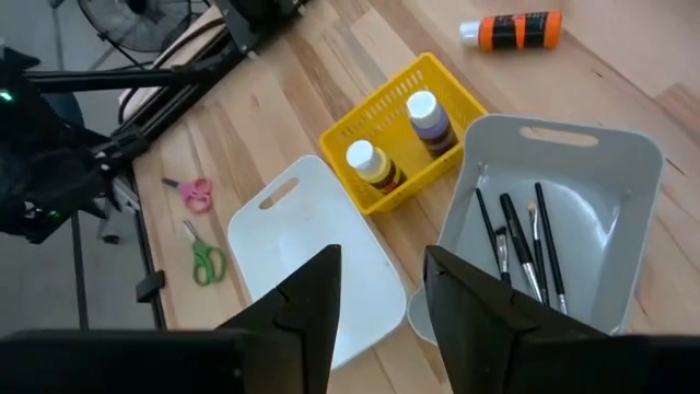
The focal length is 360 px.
**What distance separates pixel (475, 363) from the camera? (Unit: meters) Roughly is fine.**
About 0.07 metres.

**How far is pixel (581, 85) from me, looking through this camera? (Unit: meters) Roughly is fine.**
About 0.35 metres.

**Using depth, how far is pixel (315, 123) from pixel (510, 117)? (Unit: meters) Roughly is fine.**
About 0.27 metres.

**What distance is pixel (510, 117) from the camera at? (Unit: meters) Roughly is fine.**
About 0.30 metres.

**I'm wondering how far pixel (275, 153) is from pixel (475, 363). (Unit: meters) Roughly is fine.**
About 0.47 metres.

